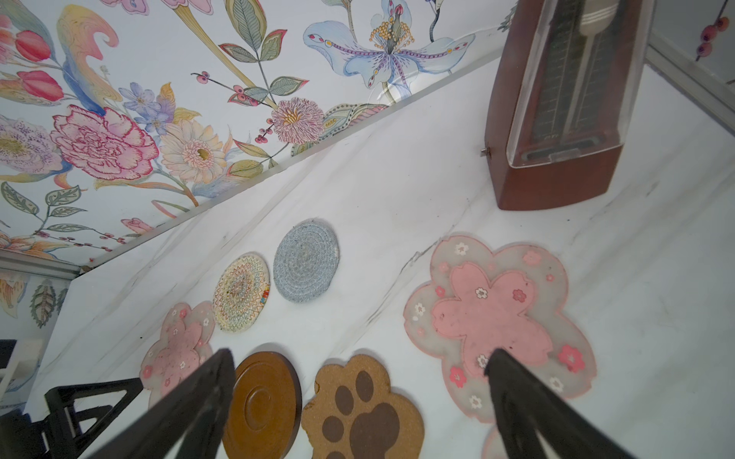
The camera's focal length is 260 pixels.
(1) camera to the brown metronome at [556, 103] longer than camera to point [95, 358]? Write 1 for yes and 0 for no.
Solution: 0
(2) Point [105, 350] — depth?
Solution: Depth: 46.6 cm.
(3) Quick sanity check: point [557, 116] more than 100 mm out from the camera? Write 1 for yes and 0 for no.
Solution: 1
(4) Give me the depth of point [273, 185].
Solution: 44.7 cm, roughly.
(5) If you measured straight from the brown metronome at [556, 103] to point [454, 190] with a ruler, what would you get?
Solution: ~13.4 cm
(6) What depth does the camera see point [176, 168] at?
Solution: The camera is 47.4 cm from point [176, 168].
